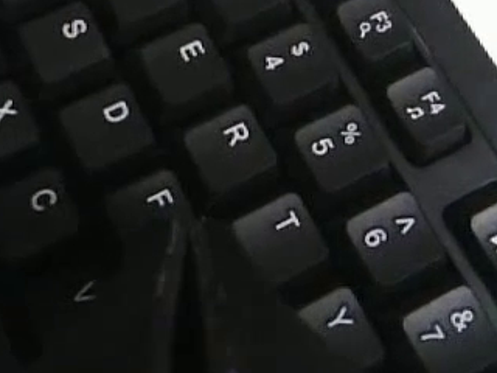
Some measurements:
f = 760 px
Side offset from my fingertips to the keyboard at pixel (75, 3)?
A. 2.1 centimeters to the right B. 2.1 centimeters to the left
B
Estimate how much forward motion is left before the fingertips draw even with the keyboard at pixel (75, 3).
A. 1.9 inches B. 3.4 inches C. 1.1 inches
A
